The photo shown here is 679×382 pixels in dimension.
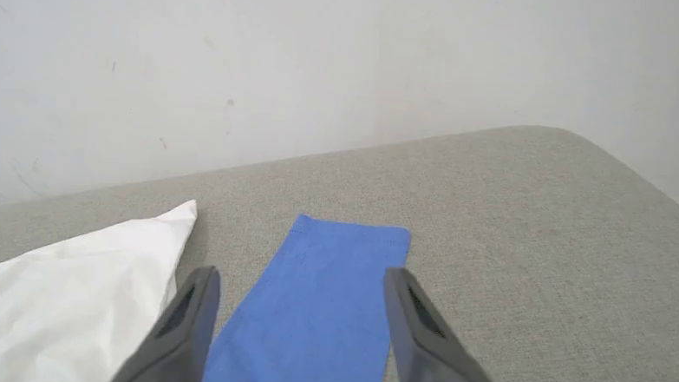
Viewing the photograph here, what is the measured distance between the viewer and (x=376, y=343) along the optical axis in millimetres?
277

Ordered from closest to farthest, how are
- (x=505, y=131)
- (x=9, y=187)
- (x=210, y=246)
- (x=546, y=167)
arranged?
(x=210, y=246) < (x=546, y=167) < (x=505, y=131) < (x=9, y=187)

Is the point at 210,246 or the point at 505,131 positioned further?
the point at 505,131

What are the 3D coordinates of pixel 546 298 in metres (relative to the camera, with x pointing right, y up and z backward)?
(0.144, -0.076, -0.306)

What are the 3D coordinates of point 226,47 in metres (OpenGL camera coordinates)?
(-0.162, 0.202, -0.607)

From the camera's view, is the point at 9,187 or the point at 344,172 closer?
the point at 344,172

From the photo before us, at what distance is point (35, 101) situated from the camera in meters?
0.62

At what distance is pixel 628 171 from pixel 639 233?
13.6cm

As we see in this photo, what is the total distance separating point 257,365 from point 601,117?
69.3cm

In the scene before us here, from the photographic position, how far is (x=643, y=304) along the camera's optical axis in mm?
299

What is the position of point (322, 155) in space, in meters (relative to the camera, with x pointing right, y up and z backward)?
(-0.024, 0.043, -0.542)

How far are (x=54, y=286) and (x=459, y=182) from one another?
0.39 meters

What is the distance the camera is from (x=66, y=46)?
1.911 ft

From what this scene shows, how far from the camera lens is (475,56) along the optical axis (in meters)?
0.65

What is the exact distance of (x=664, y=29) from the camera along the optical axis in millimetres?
656

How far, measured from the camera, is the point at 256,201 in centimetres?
44.4

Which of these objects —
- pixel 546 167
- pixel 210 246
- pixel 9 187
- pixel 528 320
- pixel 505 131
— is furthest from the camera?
pixel 9 187

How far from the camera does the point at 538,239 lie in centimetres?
36.0

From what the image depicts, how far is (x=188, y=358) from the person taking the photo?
0.08 metres

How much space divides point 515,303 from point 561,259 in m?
0.07

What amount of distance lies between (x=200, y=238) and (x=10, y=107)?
0.47m

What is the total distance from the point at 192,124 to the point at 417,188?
395mm

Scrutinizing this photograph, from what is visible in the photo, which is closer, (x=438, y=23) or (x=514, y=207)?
(x=514, y=207)
